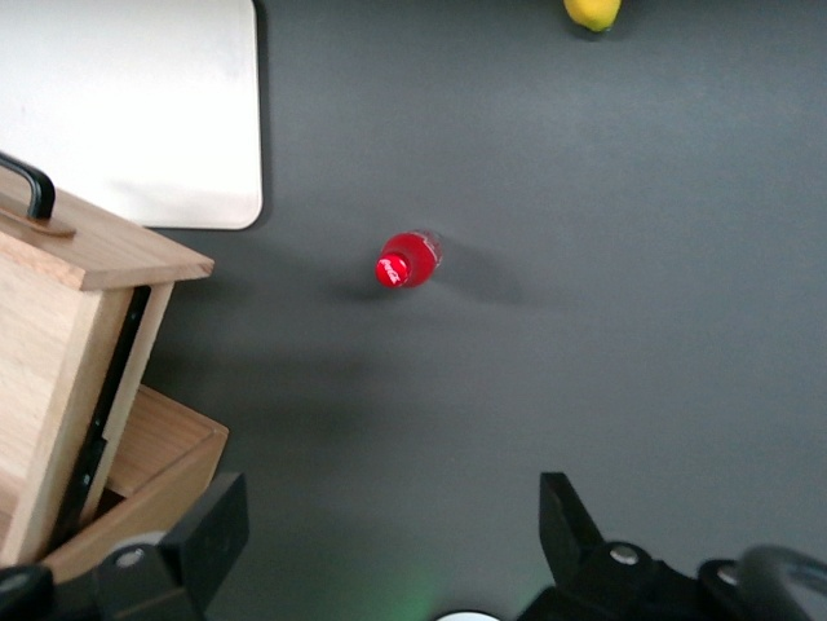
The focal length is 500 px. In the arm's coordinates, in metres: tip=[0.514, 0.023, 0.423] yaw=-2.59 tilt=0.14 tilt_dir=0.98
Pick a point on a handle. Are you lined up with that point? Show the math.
Handle: pixel (41, 203)
Spot straight below the gripper: (459, 286)
Offset right in the picture ≈ -0.272 m
Offset up in the picture ≈ 0.097 m
Picture right, in the arm's axes = (cos(yaw), sin(yaw)) = (cos(-2.59), sin(-2.59)) = (-0.852, -0.524)
Picture up, in the arm's axes = (-sin(yaw), cos(yaw)) = (0.524, -0.852)
Move = offset right × picture right + offset up × picture up = -0.272 × (-0.852, -0.524) + 0.097 × (0.524, -0.852) = (0.283, 0.060) m
New position = tip + move = (0.514, 0.023) + (0.283, 0.060) = (0.797, 0.083) m
Length of the move = √(0.283² + 0.060²) = 0.289 m
Lined up (within 0.02 m)? 0.289 ≥ 0.02, so no
